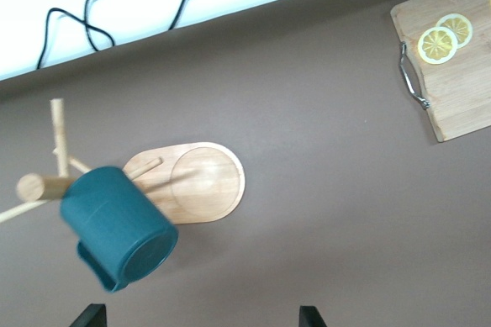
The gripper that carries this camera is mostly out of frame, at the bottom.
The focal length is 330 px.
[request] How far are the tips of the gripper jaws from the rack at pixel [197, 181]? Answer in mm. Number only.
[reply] 401
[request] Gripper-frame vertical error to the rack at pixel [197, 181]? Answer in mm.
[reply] up: 40
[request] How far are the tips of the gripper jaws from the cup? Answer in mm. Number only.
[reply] 174
